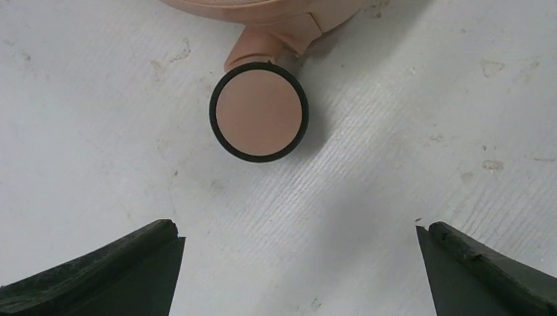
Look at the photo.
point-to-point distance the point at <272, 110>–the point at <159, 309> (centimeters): 12.8
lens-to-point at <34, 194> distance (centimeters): 33.1
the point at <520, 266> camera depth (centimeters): 9.4
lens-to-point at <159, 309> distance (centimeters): 13.2
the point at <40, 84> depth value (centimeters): 33.0
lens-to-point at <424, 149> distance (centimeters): 25.8
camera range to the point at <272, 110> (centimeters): 23.2
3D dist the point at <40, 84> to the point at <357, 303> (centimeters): 27.8
